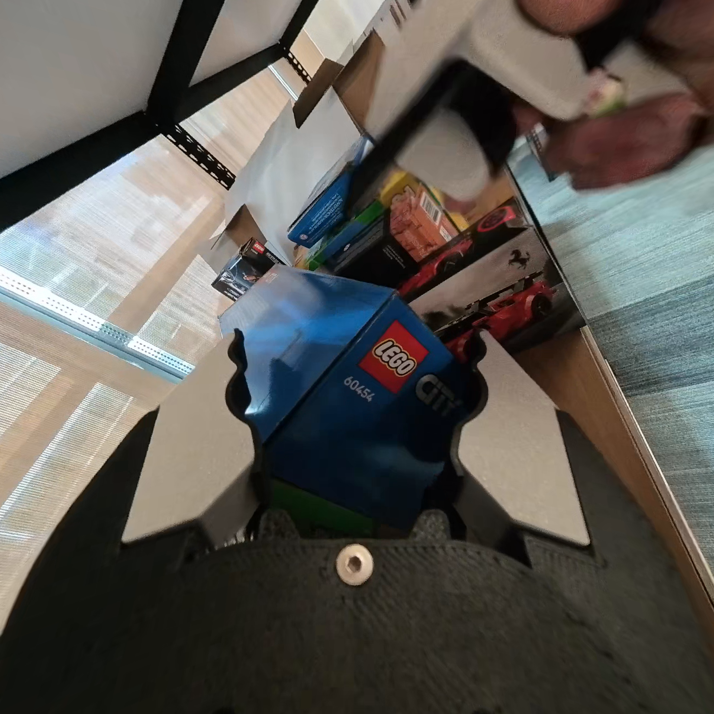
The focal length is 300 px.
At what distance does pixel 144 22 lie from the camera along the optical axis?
0.55 m

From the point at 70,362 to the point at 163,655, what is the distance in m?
0.67

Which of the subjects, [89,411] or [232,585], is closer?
[232,585]

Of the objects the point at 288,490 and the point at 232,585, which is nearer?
the point at 232,585

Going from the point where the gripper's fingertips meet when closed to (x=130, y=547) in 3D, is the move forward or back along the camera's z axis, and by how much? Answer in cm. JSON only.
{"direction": "back", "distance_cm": 9.6}

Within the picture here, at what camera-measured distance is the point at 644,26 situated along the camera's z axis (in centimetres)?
9.7

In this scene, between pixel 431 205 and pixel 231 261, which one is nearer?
pixel 431 205

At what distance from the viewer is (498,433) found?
0.253 feet

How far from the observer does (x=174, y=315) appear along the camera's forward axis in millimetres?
673

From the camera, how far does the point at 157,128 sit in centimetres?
76.6

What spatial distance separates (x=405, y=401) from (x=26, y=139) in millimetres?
740

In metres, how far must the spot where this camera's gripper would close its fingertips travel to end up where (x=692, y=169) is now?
2.40

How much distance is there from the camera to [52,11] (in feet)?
1.24

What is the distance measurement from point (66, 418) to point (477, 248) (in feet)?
2.15

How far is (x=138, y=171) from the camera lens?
716mm

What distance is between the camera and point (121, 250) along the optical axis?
63.5cm

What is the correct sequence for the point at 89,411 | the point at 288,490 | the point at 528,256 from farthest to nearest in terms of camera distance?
the point at 89,411 → the point at 528,256 → the point at 288,490

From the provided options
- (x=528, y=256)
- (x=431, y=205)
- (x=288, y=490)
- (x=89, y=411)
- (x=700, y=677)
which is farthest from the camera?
(x=89, y=411)

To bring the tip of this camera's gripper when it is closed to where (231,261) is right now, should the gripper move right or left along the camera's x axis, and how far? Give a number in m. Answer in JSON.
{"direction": "left", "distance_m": 0.233}

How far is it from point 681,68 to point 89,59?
2.512 ft

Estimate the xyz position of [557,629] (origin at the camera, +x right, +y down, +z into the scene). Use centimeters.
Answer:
(2.8, 3.9, 4.2)

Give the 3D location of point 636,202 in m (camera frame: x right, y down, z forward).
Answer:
(1.549, -0.858, 1.660)

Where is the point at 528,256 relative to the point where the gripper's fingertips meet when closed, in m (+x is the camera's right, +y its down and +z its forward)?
(0.146, -0.070, 0.103)

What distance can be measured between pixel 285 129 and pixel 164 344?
519mm

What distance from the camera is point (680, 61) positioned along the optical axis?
0.10m

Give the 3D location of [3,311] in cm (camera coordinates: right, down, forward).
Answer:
(-56.2, -7.3, 47.7)

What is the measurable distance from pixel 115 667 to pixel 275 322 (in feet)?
0.46
